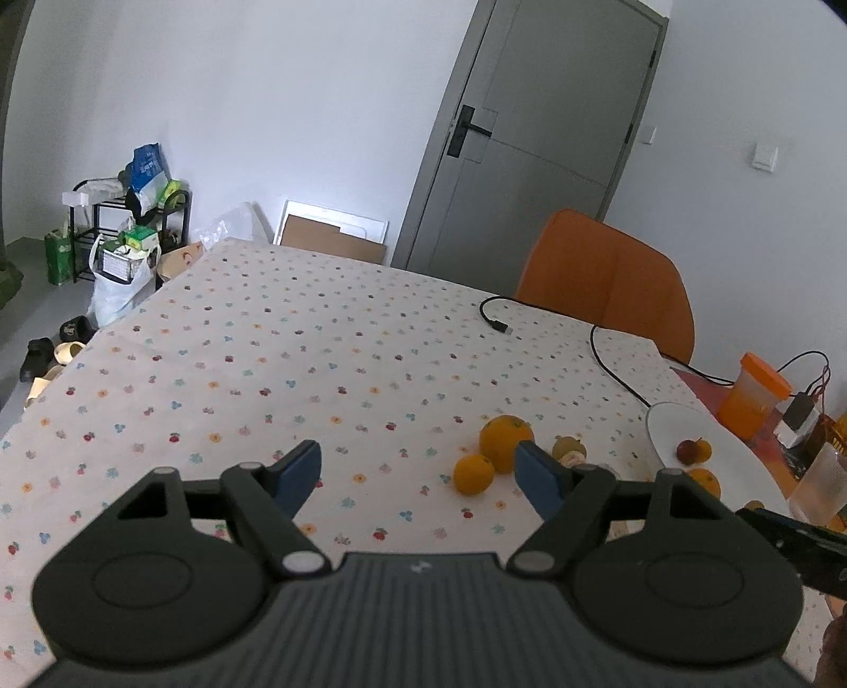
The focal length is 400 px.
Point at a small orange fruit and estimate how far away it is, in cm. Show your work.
Pixel: (475, 471)
Endpoints: (456, 490), (488, 459)
Size in the image = √((488 - 456)² + (490 - 459)²) = 45 px
Actual size ≈ 2.7 cm
Distance from the camera = focal length · actual size / size in the image = 400 · 2.7 / 45 = 24.0 cm
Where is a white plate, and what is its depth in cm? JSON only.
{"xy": [742, 476], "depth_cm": 30.9}
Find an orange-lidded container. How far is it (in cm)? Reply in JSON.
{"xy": [760, 388], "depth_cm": 41.2}
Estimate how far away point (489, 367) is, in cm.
38.0
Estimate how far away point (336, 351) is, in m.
0.325
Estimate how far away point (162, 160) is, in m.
1.365
